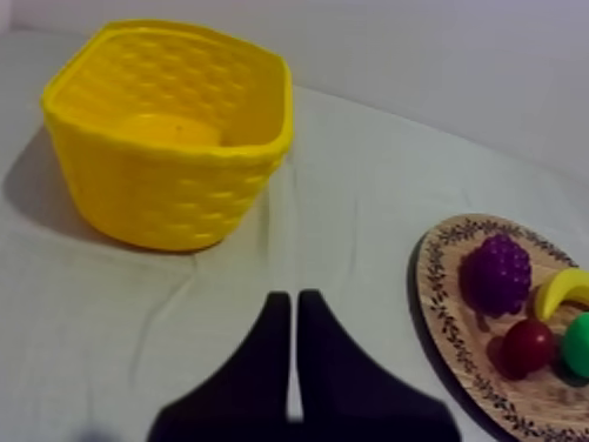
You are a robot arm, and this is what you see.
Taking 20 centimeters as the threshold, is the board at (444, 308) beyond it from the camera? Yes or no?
Yes.
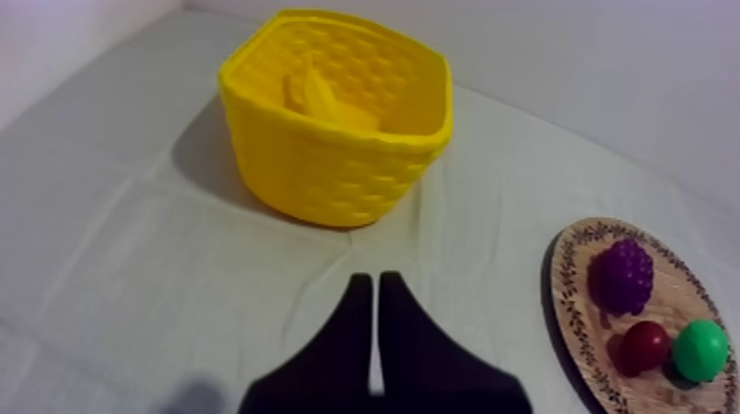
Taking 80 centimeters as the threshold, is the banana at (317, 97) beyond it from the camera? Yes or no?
No.
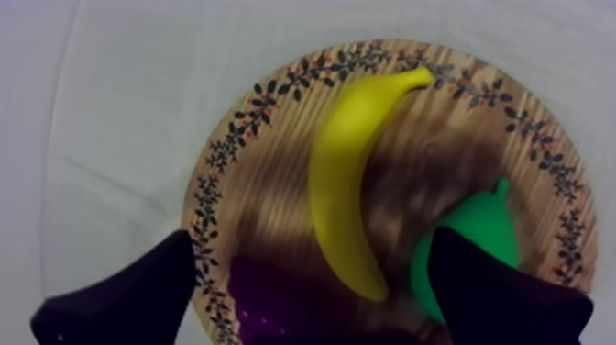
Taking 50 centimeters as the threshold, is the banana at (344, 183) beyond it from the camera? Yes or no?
No.
